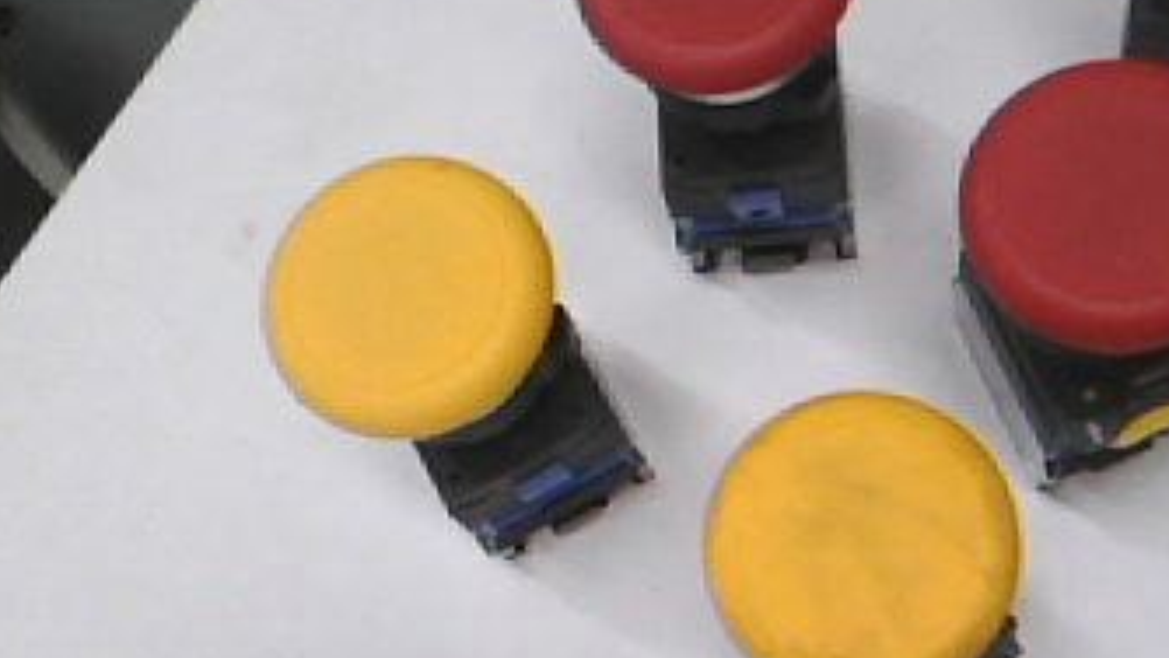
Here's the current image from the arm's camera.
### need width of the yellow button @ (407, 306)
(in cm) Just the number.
3.7

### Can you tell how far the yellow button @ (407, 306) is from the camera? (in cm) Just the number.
21.9

